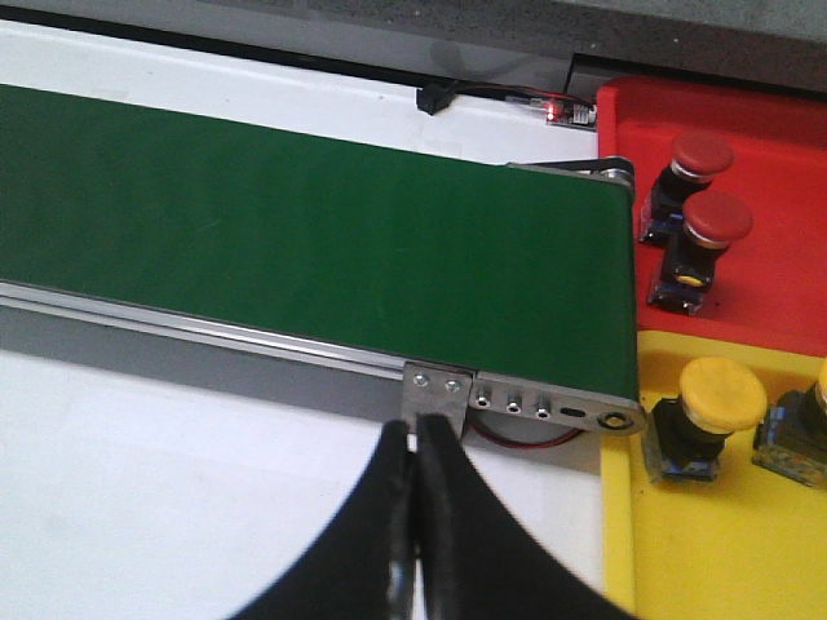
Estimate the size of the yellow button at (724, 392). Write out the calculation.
Actual span ≈ 3.7 cm
Opposite edges: (684, 400), (763, 386)
Span in the image = √((763 - 684)² + (400 - 386)²) = 80 px
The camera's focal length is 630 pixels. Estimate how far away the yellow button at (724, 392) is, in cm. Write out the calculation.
Distance = focal length · actual span / span in the image = 630 · 3.7 / 80 = 29.1 cm
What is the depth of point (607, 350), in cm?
31.0
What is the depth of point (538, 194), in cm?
37.7
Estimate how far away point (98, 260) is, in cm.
32.9
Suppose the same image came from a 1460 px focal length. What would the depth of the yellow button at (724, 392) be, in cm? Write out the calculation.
Distance = focal length · actual span / span in the image = 1460 · 3.7 / 80 = 67.5 cm
